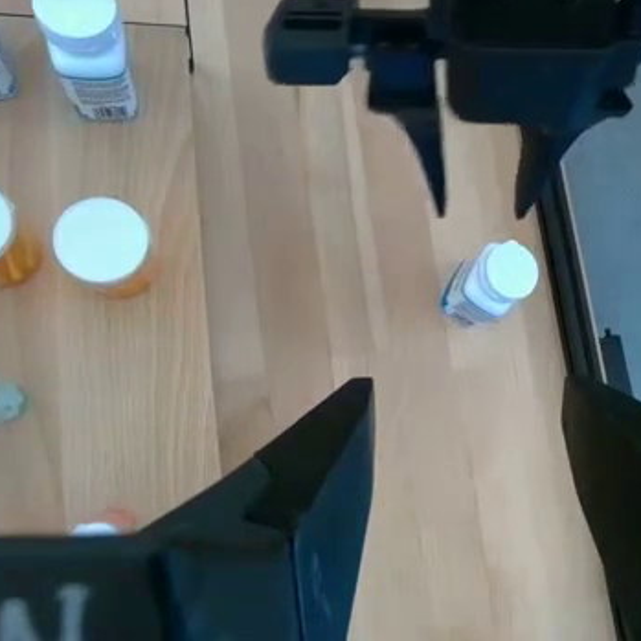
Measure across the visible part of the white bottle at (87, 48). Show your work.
Physical size ≈ 3.9 cm
Endpoints: (52, 58), (123, 39)
Size in the image = √((123 − 52)² + (58 − 39)²) = 73 px
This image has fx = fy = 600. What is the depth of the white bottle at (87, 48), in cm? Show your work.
Depth = focal length × physical size ÷ size in the image = 600 × 3.9 ÷ 73 = 32.1 cm
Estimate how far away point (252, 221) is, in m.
0.440
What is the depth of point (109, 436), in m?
0.348
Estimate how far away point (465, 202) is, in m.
0.494
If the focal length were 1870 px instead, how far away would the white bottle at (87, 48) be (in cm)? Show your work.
Depth = focal length × physical size ÷ size in the image = 1870 × 3.9 ÷ 73 = 99.9 cm
